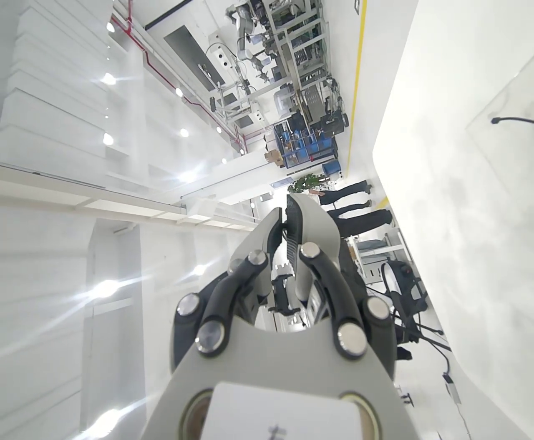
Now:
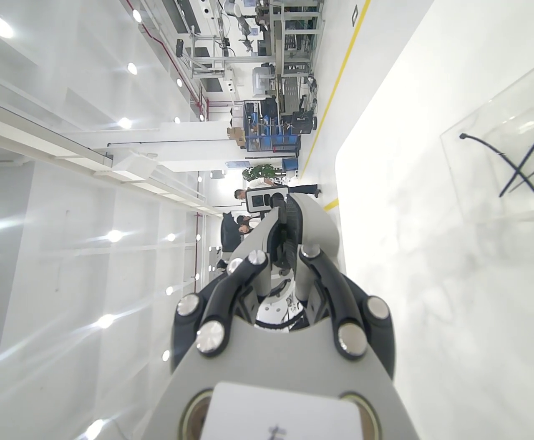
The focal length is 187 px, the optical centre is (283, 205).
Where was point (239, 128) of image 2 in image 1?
[274, 150]
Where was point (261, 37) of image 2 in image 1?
[274, 64]
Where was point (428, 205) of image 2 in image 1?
[481, 192]
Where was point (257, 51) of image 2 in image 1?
[273, 77]
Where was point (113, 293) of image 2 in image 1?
hidden
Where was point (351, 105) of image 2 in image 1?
[380, 89]
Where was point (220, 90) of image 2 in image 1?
[251, 122]
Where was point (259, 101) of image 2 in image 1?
[286, 120]
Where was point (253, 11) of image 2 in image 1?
[262, 47]
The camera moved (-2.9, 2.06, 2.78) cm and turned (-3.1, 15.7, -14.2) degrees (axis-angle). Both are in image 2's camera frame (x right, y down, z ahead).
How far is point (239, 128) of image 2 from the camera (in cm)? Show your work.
Same point in image 1: (274, 150)
Lens distortion: small
With the camera's turn undone = (274, 150) rotated by (3.1, -15.7, 14.2) degrees = (237, 129)
Disparity in x = 237 - 239 = -2 px, too small to triangulate
Depth by eye ~ 485.6 cm
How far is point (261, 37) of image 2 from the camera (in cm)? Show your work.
Same point in image 1: (274, 64)
Lens distortion: small
With the camera's turn undone = (274, 64) rotated by (3.1, -15.7, 14.2) degrees = (259, 39)
Disparity in x = 259 - 261 = -2 px, too small to triangulate
Depth by eye ~ 347.9 cm
